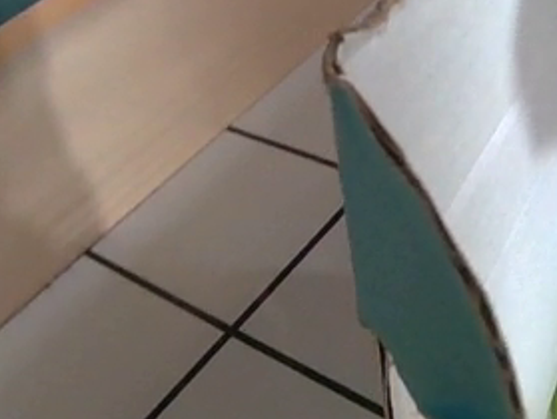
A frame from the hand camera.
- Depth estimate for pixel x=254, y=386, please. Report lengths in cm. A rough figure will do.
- Depth: 30 cm.
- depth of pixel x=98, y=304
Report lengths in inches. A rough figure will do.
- Its depth is about 14 in.
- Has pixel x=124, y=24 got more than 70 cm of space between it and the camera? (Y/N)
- N
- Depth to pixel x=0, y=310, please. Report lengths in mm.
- Depth: 364 mm.
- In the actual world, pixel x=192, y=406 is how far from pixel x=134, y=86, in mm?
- Best guess: 155 mm.
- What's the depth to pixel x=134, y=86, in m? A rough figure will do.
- Depth: 0.38 m.
